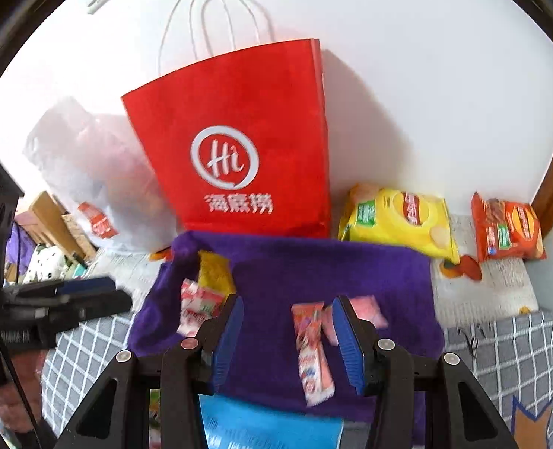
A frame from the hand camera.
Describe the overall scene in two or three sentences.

A purple bin holding a few small snack packets sits on a patterned cloth, with a large red paper bag standing behind it against a white wall. More colourful packets lie to the right, and a translucent plastic bag is on the left. Black gripper parts reach in from the bottom and left edges.

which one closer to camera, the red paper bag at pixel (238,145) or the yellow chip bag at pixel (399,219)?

red paper bag

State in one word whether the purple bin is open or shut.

Open

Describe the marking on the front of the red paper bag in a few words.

White circular logo with lettering below

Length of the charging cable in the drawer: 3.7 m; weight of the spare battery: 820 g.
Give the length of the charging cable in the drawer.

The charging cable in the drawer is 3.7 m long.

